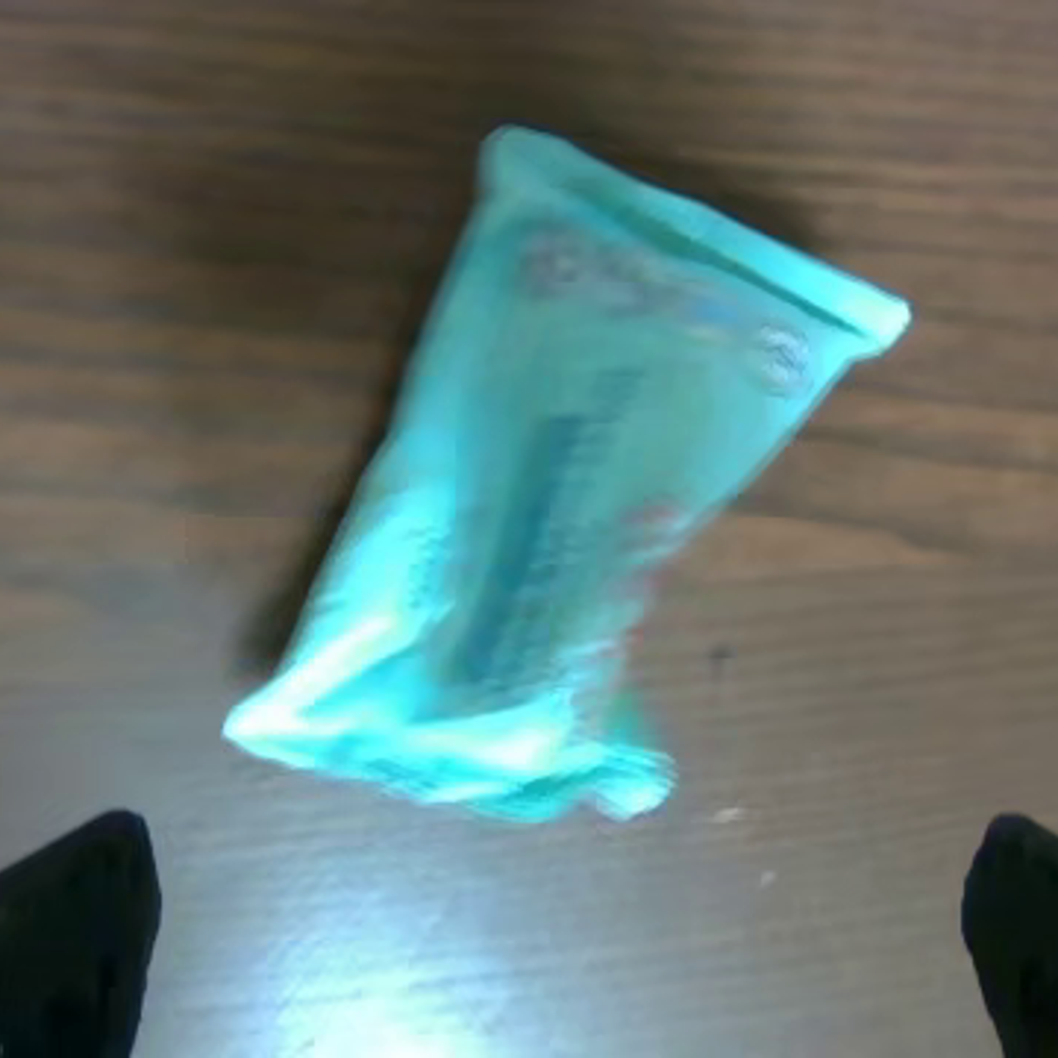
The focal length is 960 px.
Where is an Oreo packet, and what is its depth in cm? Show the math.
Location: (645, 339)
Endpoints: (436, 801), (706, 211)
Apparent size = √((706 - 436)² + (801 - 211)²) = 649 px
Physical size ≈ 12.1 cm
Distance from the camera = focal length × physical size / apparent size = 960 × 12.1 / 649 = 17.9 cm
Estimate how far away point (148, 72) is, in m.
0.179
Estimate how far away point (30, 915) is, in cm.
7.7
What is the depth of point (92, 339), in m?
0.179
